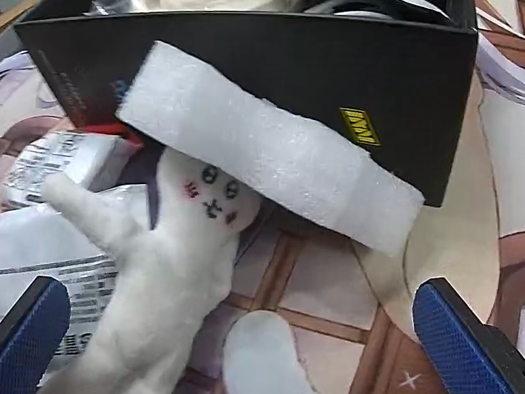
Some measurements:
### If the image were rotated 90 degrees counterclockwise, would the white plush toy be above or below the white foam block located at (271, 150)?
below

### Counting pixel columns from the left edge, does the white plush toy sit in a higher-numbered column than the white foam block located at (271, 150)?
no

### With a dark bar growing down from the image's top, would the white plush toy stay uncovered longer than the white foam block located at (271, 150)?
yes

